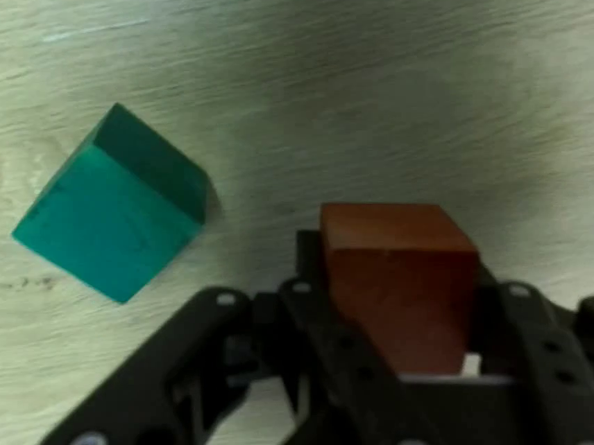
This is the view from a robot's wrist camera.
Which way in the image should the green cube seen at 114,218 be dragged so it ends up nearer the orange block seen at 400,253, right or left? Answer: right
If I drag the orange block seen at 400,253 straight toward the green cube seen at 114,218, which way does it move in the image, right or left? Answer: left
